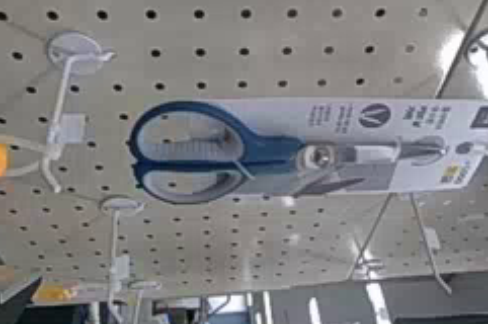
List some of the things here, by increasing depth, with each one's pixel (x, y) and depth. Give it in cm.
- blue handled scissors: [195, 171], 23.4 cm
- white pegboard hook: [75, 53], 27.8 cm
- white pegboard hook: [118, 207], 40.1 cm

